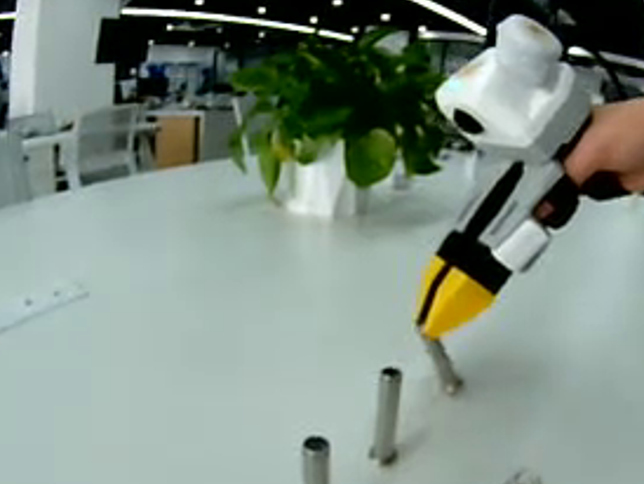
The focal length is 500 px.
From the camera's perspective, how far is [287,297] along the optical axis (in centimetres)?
47.5

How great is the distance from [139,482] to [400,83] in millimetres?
588

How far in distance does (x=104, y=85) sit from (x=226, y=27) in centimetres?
189.1

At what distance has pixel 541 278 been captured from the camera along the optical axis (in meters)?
0.564

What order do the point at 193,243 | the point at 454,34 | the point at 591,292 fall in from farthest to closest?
the point at 454,34 → the point at 193,243 → the point at 591,292

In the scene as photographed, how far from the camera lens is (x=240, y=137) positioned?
33.12 inches

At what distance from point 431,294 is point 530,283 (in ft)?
0.926

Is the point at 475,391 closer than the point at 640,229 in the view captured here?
Yes

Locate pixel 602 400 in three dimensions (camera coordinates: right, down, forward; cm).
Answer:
(20.7, 11.2, 31.3)

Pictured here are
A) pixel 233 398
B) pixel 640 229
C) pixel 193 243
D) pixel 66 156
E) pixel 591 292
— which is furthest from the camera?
pixel 66 156

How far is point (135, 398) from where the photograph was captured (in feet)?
1.017

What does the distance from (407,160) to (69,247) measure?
515mm

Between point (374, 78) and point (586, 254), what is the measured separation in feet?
1.347

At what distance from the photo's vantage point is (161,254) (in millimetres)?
593

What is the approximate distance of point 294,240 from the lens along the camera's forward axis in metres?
0.651

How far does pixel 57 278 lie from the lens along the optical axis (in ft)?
1.710

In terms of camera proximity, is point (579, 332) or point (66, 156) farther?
point (66, 156)

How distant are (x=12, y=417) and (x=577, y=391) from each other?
41.2 centimetres

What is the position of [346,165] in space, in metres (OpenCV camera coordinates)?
(0.032, -0.107, 0.690)

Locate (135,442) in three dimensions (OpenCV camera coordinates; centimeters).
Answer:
(-11.6, 11.2, 26.7)

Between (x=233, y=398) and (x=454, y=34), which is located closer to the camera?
(x=233, y=398)

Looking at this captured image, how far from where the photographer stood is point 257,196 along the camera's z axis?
90.3cm

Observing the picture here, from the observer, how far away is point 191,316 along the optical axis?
0.432 m
